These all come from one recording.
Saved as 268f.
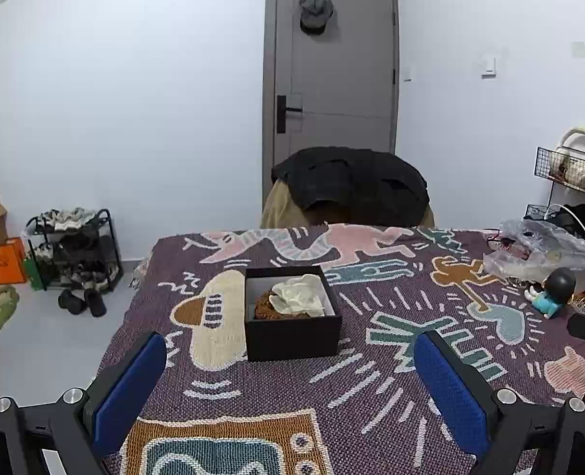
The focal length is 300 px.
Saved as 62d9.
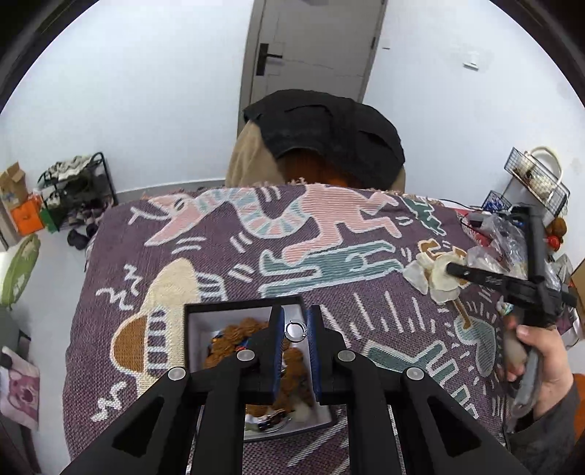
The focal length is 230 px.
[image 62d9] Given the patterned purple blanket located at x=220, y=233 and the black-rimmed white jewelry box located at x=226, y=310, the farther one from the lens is the patterned purple blanket.
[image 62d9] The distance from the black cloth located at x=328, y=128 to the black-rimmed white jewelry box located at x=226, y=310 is 0.5 m.
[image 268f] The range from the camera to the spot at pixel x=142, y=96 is 1.5 m.
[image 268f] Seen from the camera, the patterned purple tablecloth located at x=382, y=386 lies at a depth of 0.3 m.
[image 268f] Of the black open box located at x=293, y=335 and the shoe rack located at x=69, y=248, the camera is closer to the black open box.
